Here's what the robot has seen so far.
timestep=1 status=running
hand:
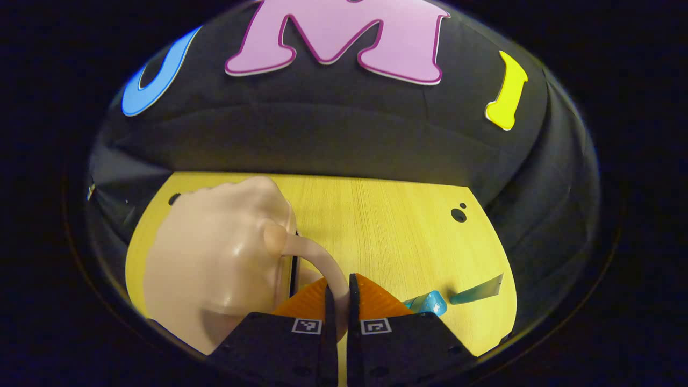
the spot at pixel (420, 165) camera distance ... 42 cm.
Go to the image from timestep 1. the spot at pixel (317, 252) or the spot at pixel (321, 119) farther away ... The spot at pixel (321, 119).
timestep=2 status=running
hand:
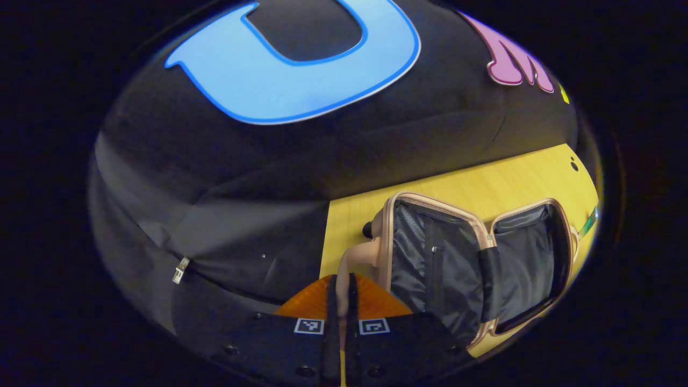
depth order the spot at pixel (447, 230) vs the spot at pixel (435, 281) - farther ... The spot at pixel (447, 230).
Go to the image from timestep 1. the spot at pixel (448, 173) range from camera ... 45 cm.
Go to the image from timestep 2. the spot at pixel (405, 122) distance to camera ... 23 cm.
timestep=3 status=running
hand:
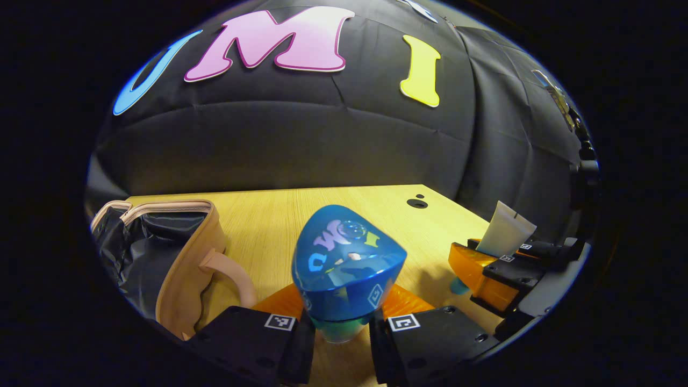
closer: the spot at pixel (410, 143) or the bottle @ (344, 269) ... The bottle @ (344, 269).
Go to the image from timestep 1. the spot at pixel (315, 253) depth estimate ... 11 cm.
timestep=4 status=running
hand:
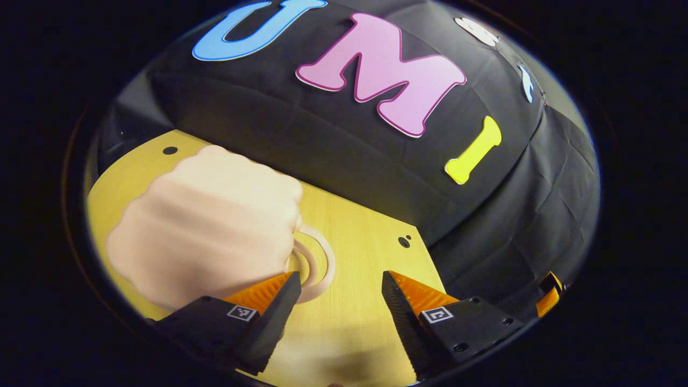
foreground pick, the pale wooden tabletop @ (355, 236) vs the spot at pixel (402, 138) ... The spot at pixel (402, 138).
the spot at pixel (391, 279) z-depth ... 11 cm.
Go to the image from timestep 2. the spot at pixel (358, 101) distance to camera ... 19 cm.
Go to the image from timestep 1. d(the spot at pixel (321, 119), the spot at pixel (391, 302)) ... 32 cm.
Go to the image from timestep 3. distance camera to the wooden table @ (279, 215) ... 32 cm.
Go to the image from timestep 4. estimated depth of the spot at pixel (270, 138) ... 41 cm.
